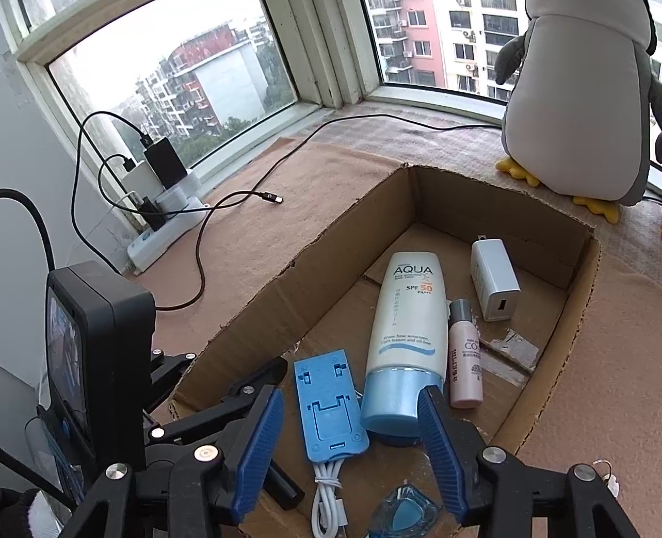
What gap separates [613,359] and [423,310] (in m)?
0.15

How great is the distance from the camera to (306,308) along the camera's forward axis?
234 millimetres

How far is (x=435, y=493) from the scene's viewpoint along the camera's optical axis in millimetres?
140

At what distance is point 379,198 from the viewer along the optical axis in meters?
0.25

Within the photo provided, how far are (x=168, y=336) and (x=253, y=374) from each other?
0.15 m

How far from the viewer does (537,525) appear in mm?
111

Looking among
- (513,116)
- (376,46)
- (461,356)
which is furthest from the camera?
(376,46)

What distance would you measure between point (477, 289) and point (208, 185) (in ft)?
1.36

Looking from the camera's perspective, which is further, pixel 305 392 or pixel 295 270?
pixel 295 270

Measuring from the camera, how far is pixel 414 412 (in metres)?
0.14

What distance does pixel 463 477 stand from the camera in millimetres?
61

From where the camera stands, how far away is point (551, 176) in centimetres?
26.5

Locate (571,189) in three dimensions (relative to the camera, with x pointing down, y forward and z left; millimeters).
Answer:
(-93, 256, -246)

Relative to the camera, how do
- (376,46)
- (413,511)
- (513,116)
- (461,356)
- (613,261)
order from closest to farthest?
1. (413,511)
2. (461,356)
3. (613,261)
4. (513,116)
5. (376,46)

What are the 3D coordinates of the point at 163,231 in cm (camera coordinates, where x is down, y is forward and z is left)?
(-5.4, 37.8, 22.0)

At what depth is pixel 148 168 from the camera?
36.6 centimetres

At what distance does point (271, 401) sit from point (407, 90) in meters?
0.56

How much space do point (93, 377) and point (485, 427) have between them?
19.9cm

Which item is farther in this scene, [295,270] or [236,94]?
[236,94]

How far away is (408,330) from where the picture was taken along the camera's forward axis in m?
0.18

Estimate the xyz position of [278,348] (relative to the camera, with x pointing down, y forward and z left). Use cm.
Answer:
(5.8, 22.8, 3.9)

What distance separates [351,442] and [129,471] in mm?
128

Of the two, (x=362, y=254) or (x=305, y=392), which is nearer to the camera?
(x=305, y=392)
